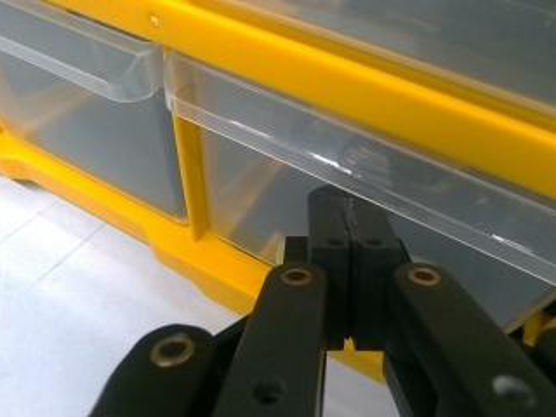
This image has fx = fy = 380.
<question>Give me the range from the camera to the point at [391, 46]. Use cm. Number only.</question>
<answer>7.4</answer>
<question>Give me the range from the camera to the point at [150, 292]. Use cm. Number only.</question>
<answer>17.2</answer>
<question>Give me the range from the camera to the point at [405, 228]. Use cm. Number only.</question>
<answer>8.7</answer>
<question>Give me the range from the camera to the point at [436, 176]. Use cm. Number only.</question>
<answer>8.1</answer>
